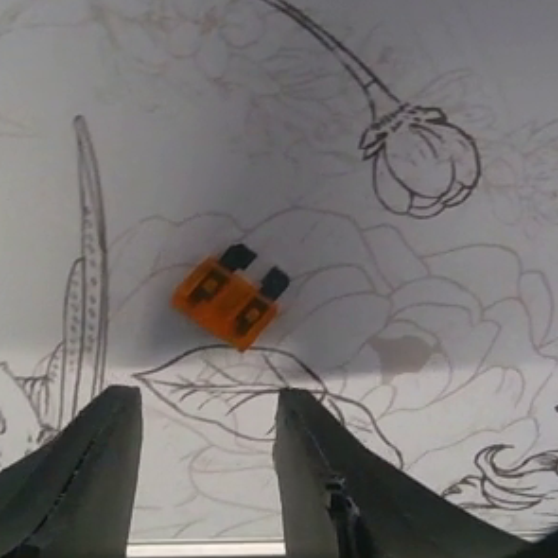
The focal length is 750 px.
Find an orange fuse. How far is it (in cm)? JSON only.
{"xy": [233, 307], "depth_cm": 14.9}
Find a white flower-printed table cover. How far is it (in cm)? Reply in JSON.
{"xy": [498, 95], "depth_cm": 12.5}
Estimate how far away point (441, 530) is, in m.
0.078
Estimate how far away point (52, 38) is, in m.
0.125
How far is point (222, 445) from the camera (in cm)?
17.2
